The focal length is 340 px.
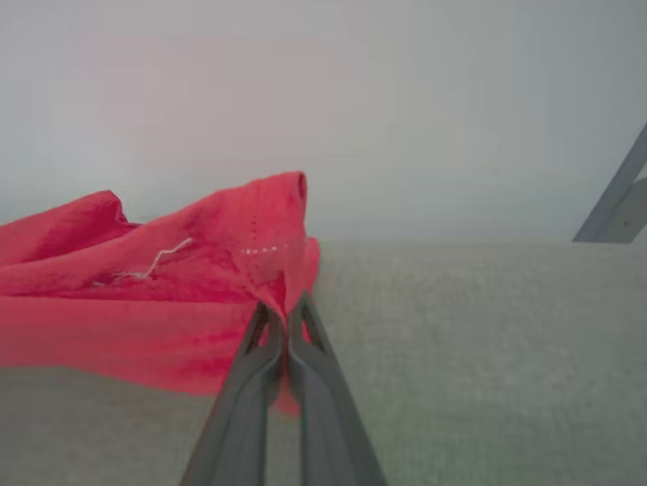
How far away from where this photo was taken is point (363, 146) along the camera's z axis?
1.242 ft

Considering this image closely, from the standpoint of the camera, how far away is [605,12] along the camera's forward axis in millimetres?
290

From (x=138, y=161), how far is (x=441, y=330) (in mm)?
379

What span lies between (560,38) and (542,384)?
28.1 cm

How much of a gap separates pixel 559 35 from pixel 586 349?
0.257 metres

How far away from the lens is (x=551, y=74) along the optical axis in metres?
0.324

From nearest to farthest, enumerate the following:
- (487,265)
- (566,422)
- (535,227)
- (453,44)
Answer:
(566,422)
(487,265)
(453,44)
(535,227)

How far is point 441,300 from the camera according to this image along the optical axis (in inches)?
8.22

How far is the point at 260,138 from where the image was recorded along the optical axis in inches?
14.82

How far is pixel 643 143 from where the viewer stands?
0.365 metres

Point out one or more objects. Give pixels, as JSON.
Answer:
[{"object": "rounded plate", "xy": [633, 200]}, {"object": "loose pale thread", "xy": [157, 258]}]

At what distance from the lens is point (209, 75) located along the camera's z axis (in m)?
0.332

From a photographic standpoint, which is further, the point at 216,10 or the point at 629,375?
the point at 216,10

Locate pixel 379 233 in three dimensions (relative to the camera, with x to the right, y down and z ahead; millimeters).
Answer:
(70, -12, 454)

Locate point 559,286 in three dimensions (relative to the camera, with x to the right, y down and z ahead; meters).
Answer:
(0.130, 0.024, 0.206)

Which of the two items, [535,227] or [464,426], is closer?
[464,426]

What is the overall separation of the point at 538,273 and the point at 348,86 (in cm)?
22.7

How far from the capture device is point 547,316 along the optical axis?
0.630 feet
